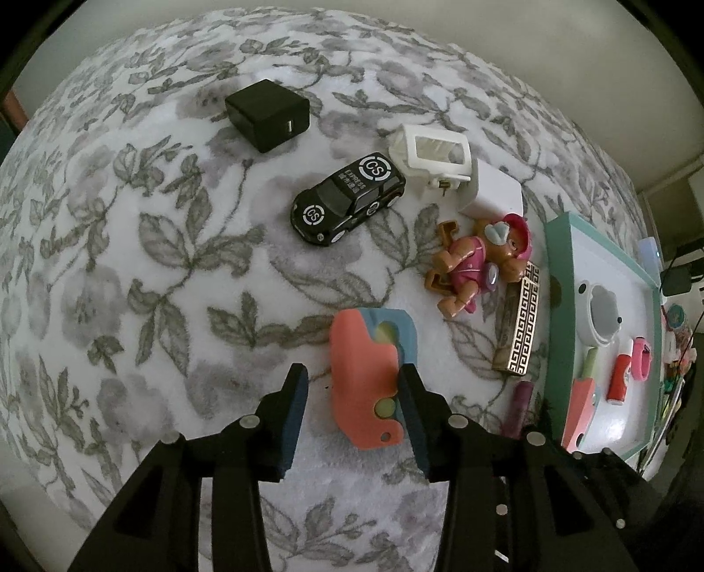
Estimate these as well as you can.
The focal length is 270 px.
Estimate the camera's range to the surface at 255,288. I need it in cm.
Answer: 14.1 cm
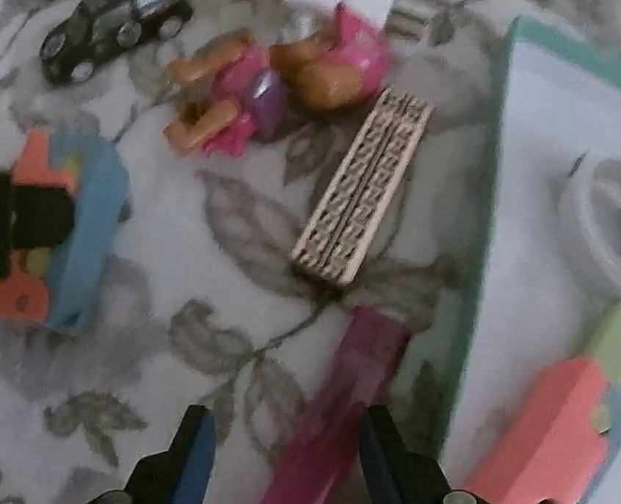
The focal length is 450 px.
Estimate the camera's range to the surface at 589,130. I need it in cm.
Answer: 17.5 cm
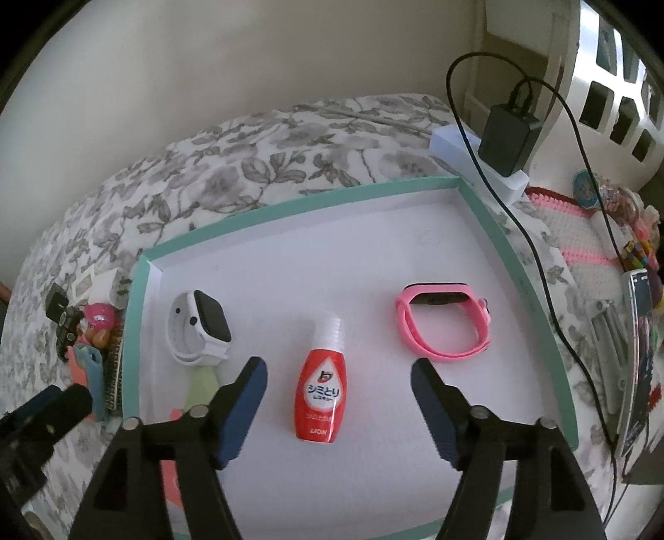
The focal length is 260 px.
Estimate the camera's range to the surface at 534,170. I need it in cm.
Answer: 21.1 cm
